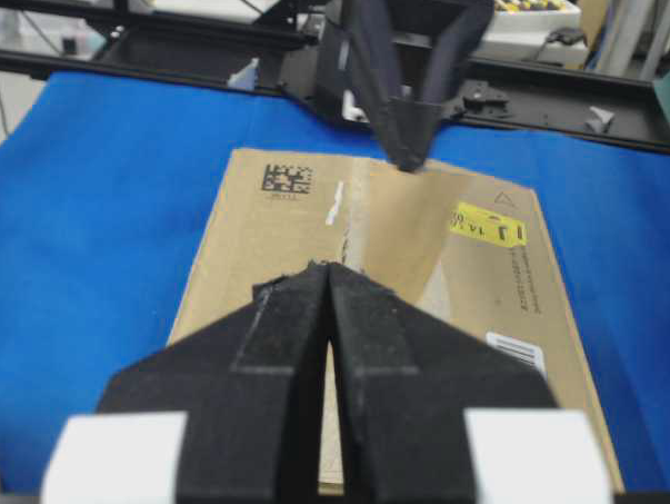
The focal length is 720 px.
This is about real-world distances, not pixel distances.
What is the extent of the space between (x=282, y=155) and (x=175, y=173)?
19.7 centimetres

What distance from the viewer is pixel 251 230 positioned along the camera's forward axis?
0.42 m

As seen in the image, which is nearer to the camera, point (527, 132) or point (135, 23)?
point (527, 132)

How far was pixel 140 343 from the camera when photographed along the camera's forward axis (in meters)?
0.48

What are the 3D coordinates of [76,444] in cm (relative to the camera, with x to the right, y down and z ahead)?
(-2.9, 2.1, 8.0)

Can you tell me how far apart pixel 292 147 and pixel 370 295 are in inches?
23.37

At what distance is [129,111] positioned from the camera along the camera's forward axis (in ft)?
2.40

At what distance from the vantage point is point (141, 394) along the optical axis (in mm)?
90

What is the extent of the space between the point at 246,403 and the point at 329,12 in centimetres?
72.0

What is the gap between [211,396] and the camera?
0.302 feet

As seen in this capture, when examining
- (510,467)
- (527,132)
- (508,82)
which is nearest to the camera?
(510,467)

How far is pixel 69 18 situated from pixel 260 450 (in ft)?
3.36

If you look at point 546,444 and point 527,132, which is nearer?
point 546,444

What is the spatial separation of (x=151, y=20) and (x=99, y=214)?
16.90 inches

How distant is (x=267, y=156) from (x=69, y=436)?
41.4 cm

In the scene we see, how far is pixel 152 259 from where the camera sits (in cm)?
55.0

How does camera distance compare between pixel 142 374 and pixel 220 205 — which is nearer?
pixel 142 374

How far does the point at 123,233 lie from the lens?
57.2 centimetres

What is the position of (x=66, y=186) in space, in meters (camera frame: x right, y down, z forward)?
(-0.229, -0.056, 0.613)

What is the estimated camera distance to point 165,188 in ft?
2.07

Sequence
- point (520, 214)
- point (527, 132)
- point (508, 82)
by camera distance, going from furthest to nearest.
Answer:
point (508, 82)
point (527, 132)
point (520, 214)

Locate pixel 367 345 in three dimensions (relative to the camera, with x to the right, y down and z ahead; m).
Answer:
(0.004, 0.013, 0.100)

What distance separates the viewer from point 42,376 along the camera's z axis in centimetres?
44.4
